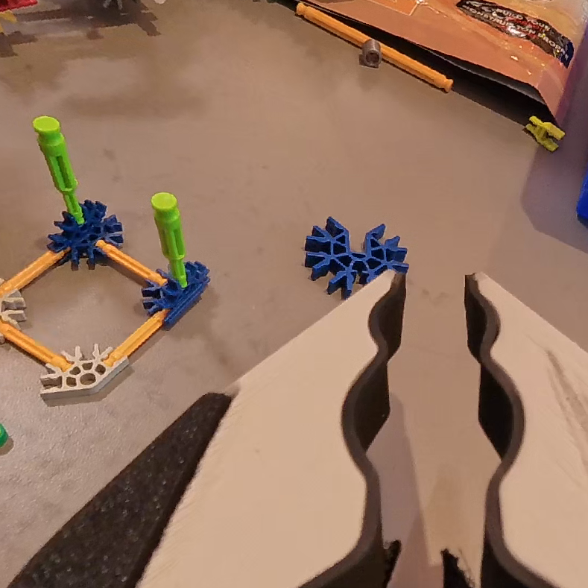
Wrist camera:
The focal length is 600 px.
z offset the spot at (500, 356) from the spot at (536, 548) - 3 cm
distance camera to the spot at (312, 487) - 8 cm
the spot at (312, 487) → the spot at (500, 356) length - 4 cm
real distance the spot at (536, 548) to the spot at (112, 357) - 15 cm
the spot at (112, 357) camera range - 19 cm
